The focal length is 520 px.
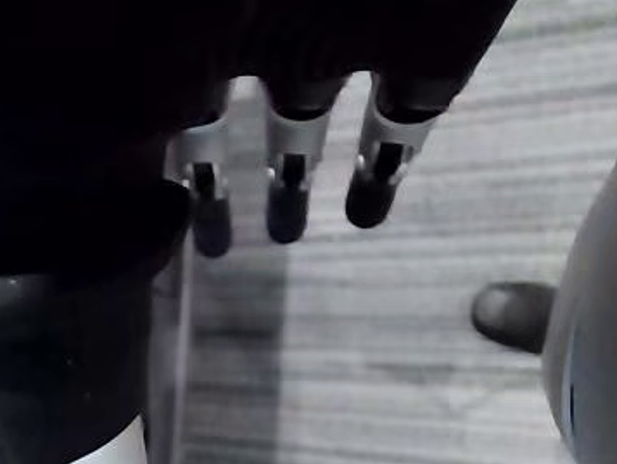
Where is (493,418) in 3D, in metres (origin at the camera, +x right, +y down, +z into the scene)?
(0.184, 0.185, 0.506)

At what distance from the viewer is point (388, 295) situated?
1.843 ft

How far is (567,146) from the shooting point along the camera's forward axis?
0.54 meters

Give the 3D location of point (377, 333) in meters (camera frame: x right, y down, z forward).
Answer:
(0.075, 0.110, 0.556)

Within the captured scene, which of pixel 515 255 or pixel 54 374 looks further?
pixel 515 255

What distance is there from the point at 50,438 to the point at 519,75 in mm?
591

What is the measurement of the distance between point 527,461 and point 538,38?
16.40 inches

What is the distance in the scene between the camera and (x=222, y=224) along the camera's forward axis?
16.0 cm

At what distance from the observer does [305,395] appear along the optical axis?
22.29 inches

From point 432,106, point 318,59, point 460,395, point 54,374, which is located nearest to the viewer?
point 54,374

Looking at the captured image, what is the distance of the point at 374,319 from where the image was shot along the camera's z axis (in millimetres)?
561

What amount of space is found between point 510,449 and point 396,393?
0.12m

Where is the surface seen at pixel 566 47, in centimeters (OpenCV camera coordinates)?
(24.9, -17.5, 56.0)

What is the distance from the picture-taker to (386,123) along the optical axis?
13.1 centimetres

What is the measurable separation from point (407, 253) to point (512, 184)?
12.1 cm

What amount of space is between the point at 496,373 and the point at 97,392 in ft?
1.69

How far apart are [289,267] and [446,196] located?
0.19 metres

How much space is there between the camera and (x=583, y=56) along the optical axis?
55.3 cm

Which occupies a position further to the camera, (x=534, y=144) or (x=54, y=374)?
(x=534, y=144)

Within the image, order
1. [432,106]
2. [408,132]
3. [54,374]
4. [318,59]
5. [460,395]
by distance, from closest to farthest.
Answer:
[54,374] < [318,59] < [432,106] < [408,132] < [460,395]

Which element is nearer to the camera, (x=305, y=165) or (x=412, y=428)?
(x=305, y=165)

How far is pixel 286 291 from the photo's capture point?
598 mm

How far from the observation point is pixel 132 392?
6.9 cm
